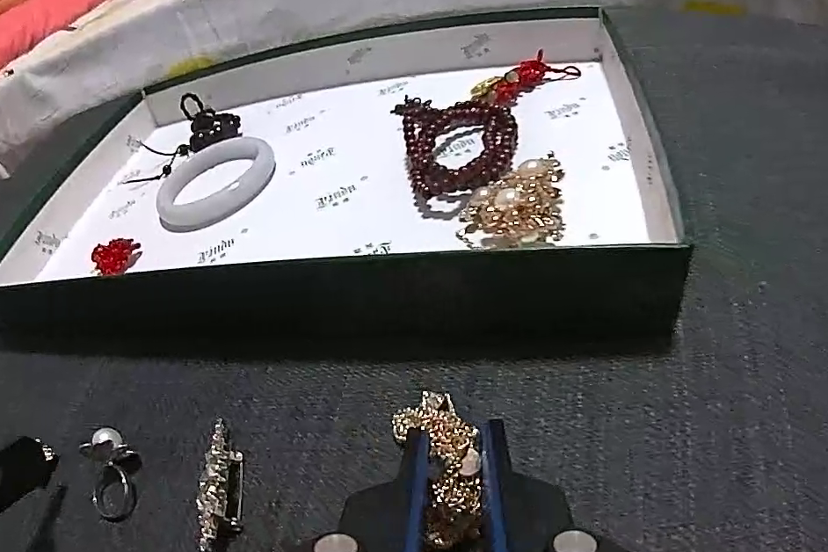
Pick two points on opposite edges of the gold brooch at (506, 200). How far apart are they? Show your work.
Physical size ≈ 3.4 cm
Opposite edges: (467, 201), (560, 199)
Size in pixels = sqrt((560 - 467)^2 + (201 - 199)^2) = 93 px
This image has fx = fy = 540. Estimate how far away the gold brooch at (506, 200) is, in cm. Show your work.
Depth = focal length * physical size / size in pixels = 540 * 3.4 / 93 = 19.7 cm
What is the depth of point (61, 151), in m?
0.425
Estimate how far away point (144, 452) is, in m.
0.156
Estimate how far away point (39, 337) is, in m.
0.209
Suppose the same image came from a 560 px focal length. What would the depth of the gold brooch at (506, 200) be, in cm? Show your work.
Depth = focal length * physical size / size in pixels = 560 * 3.4 / 93 = 20.5 cm
